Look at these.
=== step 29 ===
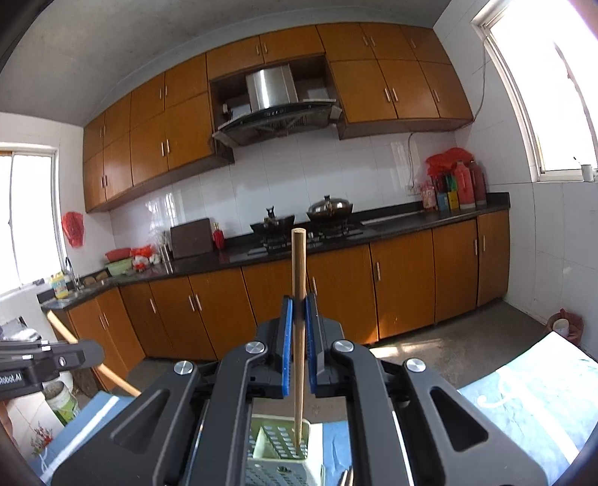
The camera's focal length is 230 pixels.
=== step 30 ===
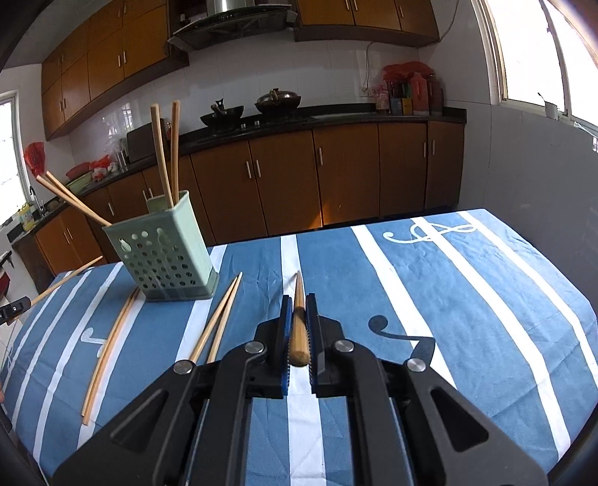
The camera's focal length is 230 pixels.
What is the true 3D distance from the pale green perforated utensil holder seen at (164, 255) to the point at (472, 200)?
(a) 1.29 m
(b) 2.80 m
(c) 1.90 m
c
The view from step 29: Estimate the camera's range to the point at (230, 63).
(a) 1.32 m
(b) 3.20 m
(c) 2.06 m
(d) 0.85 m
a
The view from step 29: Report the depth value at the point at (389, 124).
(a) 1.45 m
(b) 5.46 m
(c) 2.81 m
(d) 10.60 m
a
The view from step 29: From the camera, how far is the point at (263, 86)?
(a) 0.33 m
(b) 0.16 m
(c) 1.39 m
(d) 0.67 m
c
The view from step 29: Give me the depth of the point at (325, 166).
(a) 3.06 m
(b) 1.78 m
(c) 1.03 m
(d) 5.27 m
b
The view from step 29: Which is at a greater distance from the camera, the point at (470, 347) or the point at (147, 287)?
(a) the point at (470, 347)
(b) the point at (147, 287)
b
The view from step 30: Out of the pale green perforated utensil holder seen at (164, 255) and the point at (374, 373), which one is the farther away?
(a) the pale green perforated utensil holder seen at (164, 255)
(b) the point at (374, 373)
a
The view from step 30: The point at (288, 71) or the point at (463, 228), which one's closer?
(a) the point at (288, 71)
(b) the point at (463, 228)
b
